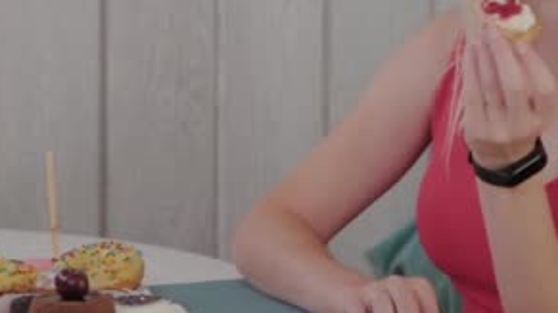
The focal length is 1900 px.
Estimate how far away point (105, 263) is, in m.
2.096
